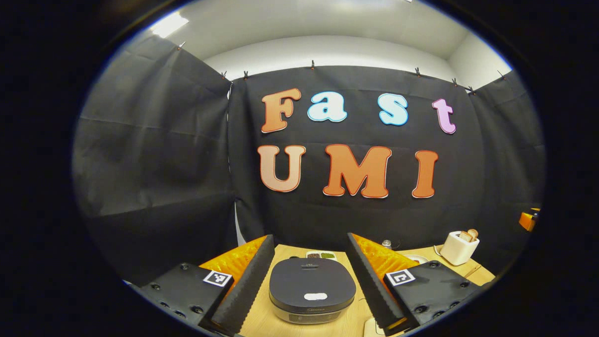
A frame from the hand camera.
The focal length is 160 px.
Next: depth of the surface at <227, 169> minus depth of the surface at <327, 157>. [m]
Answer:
~0.161m
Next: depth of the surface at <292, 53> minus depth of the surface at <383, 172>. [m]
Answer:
~0.112m
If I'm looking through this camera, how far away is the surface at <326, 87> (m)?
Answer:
~0.800m
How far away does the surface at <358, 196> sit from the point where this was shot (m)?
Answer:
~0.770m
